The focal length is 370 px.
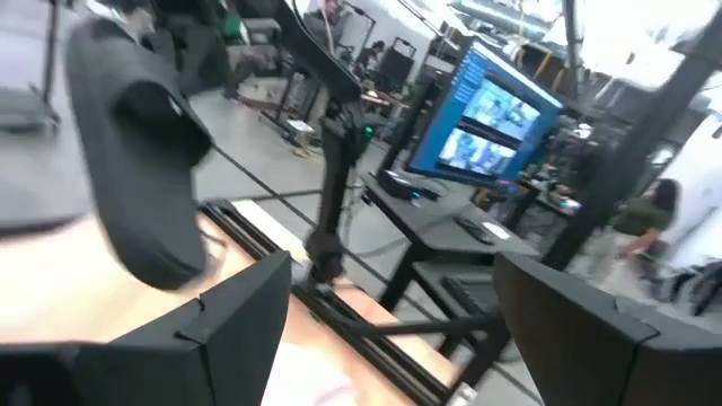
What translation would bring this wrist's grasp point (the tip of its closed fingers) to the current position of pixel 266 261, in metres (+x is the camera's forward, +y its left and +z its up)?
(-0.013, 0.036, 0.005)

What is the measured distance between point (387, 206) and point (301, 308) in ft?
1.606

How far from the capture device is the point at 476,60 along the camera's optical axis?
39.53 inches

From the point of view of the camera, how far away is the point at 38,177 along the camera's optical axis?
2045mm

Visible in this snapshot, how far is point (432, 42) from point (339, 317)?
505.4 centimetres

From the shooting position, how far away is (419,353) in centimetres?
79.6

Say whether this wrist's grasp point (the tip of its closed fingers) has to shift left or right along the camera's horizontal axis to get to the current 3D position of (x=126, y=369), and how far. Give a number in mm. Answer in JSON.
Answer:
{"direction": "left", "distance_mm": 38}

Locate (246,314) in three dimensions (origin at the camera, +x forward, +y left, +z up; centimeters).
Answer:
(7.3, 2.4, -2.2)

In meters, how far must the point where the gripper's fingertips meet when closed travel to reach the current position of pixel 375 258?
2.758

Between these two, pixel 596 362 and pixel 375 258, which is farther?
pixel 375 258

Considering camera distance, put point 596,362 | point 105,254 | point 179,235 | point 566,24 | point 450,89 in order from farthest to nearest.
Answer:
1. point 566,24
2. point 450,89
3. point 105,254
4. point 179,235
5. point 596,362

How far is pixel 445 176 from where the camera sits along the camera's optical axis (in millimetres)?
1229

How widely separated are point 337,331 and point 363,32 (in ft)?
14.958

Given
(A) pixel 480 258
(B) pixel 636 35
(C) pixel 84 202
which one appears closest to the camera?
(A) pixel 480 258

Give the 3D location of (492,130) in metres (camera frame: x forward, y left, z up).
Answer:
(1.234, -0.435, 0.258)

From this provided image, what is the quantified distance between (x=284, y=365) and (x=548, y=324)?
57.8 centimetres

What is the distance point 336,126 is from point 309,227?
239.3cm

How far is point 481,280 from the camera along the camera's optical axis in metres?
1.051

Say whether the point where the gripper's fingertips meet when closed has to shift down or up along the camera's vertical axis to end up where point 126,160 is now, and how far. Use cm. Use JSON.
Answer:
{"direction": "up", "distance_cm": 5.0}

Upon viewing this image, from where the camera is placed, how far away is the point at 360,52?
4.738m

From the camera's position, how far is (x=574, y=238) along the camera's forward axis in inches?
20.41

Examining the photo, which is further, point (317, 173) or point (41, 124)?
point (317, 173)

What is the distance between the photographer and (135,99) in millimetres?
266

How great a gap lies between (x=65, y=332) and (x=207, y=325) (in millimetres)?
633

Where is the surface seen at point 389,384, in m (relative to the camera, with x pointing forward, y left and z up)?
(0.702, -0.050, -0.343)

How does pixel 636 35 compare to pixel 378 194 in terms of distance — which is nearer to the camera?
pixel 378 194

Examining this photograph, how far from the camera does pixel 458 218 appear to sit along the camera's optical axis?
1290 millimetres
